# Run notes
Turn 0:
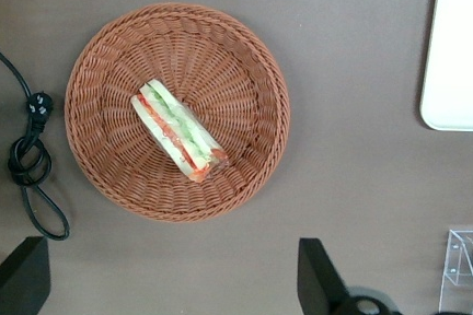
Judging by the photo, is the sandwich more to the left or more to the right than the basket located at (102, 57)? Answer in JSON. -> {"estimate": "right"}
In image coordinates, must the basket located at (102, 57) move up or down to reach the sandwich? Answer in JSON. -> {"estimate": "down"}
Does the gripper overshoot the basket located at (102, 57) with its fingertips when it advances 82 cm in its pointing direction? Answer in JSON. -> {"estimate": true}
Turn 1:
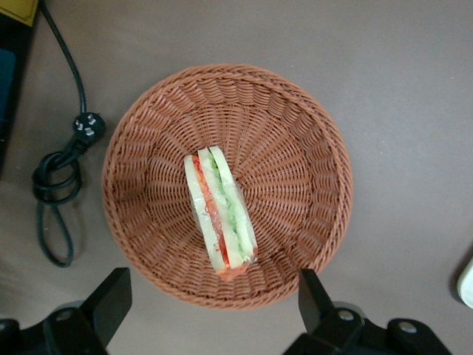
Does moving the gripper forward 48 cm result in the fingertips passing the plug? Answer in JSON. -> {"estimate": true}
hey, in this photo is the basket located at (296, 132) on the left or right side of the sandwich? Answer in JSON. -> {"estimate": "right"}
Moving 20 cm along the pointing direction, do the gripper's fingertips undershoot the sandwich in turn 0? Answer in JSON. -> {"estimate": true}
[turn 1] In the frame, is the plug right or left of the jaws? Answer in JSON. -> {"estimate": "left"}
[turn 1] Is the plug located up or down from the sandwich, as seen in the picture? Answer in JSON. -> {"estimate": "up"}
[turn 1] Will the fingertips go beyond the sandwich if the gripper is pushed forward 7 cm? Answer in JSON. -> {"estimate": false}
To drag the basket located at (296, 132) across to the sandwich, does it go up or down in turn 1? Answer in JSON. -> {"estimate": "down"}
